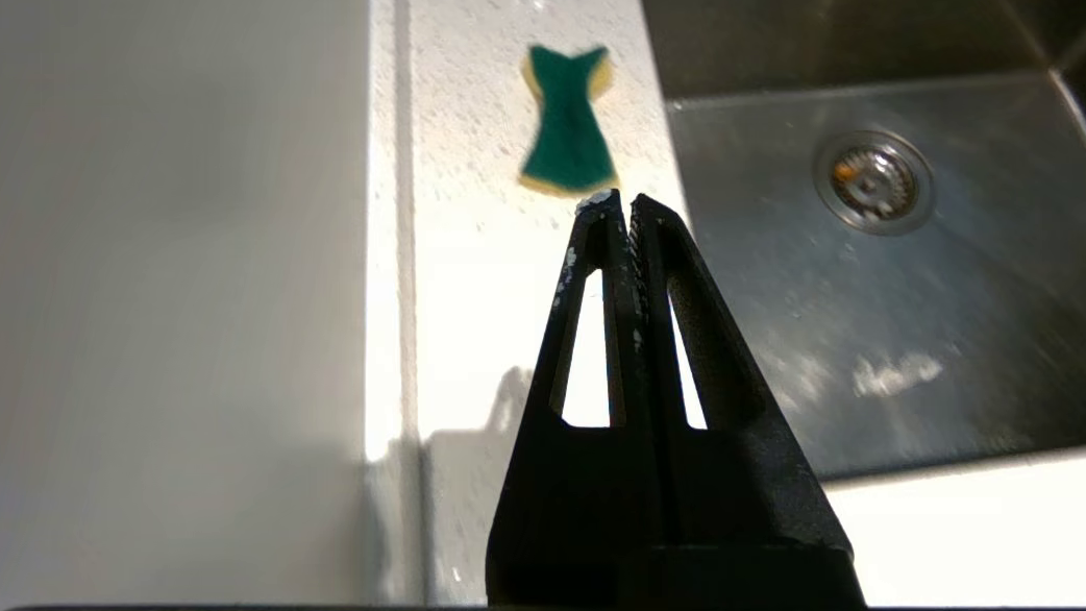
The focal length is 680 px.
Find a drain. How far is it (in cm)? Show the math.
Position in the image: (871, 172)
Edge pixels: (815, 182), (931, 182)
Apparent size = 931 - 815 = 116 px
Physical size ≈ 11.3 cm
Depth = focal length · physical size / apparent size = 680 · 11.3 / 116 = 66.2 cm
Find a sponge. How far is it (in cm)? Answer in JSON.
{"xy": [570, 167], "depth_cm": 38.1}
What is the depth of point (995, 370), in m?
0.56
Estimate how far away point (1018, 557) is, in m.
0.31
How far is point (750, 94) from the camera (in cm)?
69.4
